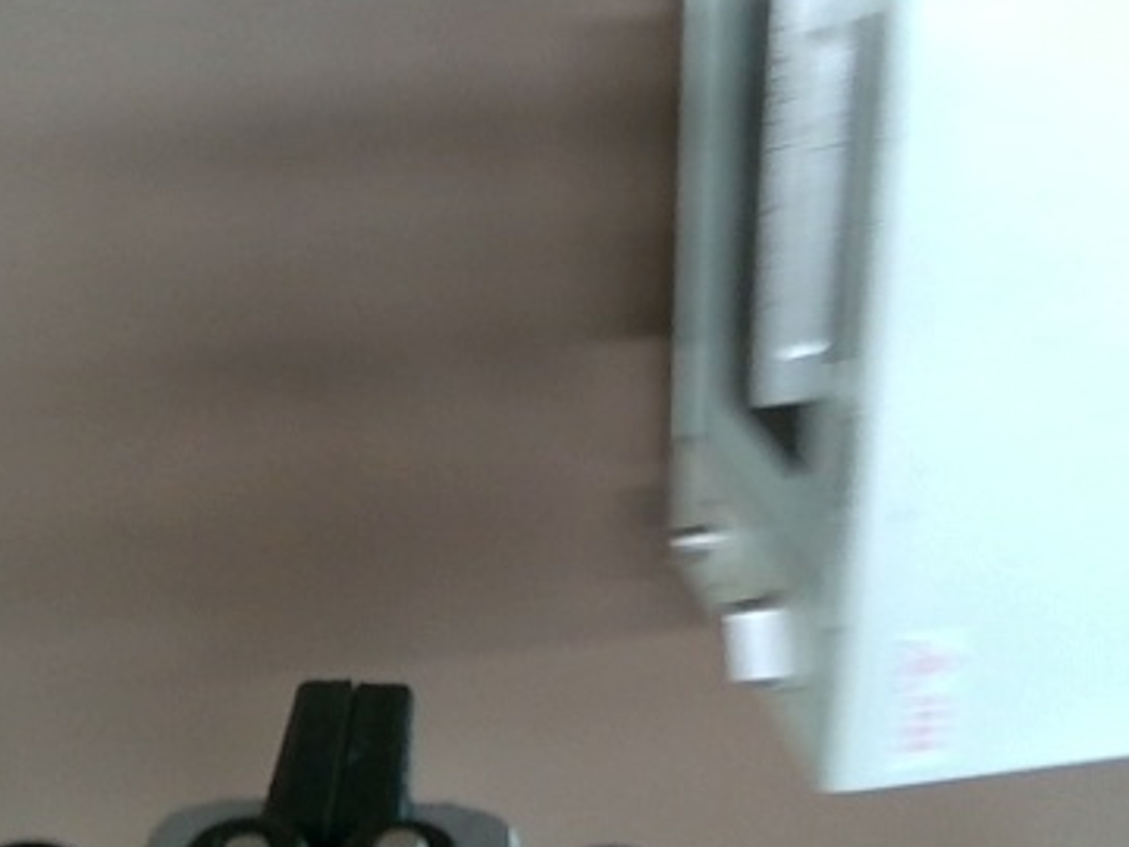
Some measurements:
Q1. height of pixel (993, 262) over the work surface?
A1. 20.8 cm

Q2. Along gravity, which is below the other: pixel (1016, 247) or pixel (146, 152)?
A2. Pixel (146, 152)

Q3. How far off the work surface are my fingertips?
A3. 39.5 cm

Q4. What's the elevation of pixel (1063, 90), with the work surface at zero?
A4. 20.9 cm

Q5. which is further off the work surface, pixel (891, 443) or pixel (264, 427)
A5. Pixel (891, 443)

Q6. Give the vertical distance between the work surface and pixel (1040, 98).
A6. 20.9 cm

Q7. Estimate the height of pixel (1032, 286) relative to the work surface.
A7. 20.8 cm

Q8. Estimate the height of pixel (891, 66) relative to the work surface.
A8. 20.4 cm

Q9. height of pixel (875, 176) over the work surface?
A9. 20.3 cm

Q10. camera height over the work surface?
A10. 52.4 cm

